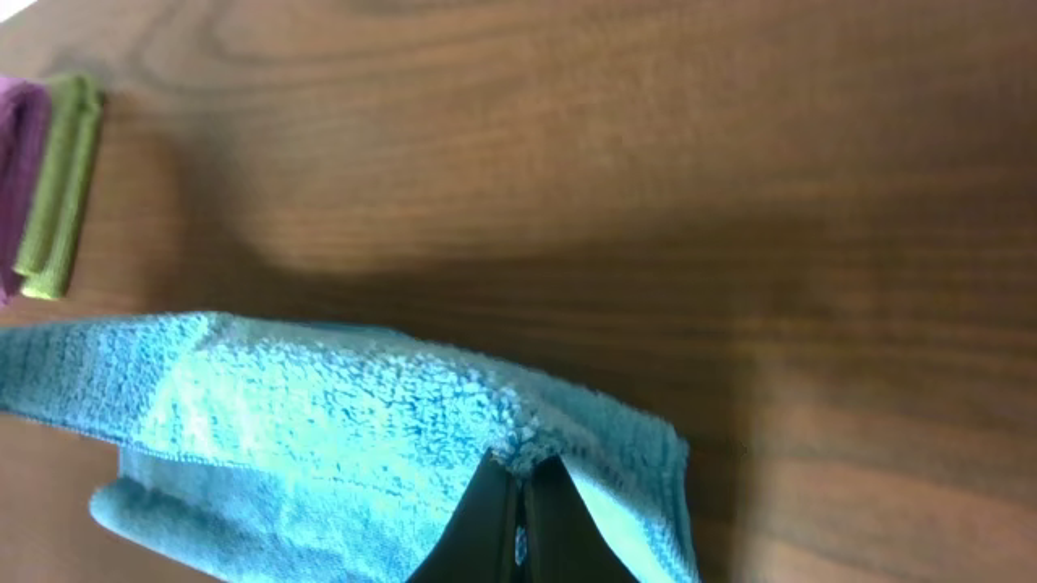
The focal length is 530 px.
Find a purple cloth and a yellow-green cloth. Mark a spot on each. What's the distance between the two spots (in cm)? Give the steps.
Purple cloth: at (29, 110), depth ≈ 33.2 cm
Yellow-green cloth: at (49, 242), depth ≈ 34.4 cm
Offset in the image plane ≈ 8.2 cm
Depth offset = 34.4 - 33.2 = 1.2 cm
Distance = √(offset in the image plane² + depth offset²) = √(8.2² + 1.2²) = 8.3 cm
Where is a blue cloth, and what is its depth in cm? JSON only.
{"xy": [253, 507], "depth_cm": 22.1}
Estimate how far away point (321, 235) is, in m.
0.239
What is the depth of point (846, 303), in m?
0.137
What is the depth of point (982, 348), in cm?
12.3
